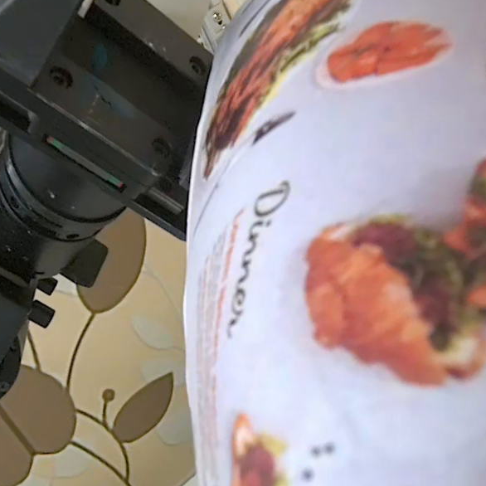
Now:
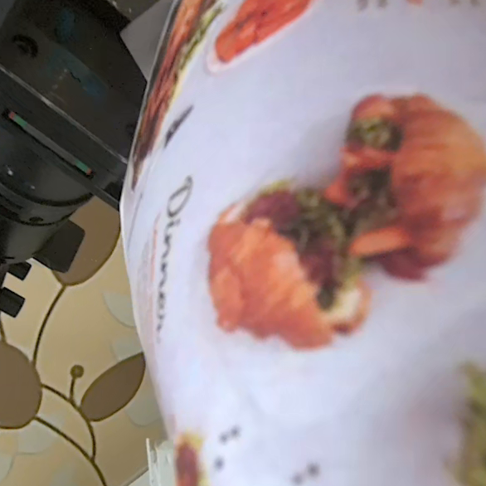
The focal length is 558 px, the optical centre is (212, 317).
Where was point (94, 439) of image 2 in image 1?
[127, 460]
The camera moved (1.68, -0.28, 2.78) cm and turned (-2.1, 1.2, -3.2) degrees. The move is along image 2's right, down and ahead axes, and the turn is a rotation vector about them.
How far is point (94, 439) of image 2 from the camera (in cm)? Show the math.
Match in image 1: (127, 460)
Lens distortion: small, but non-square pixels can throw off triangulation
Depth ≈ 76.7 cm
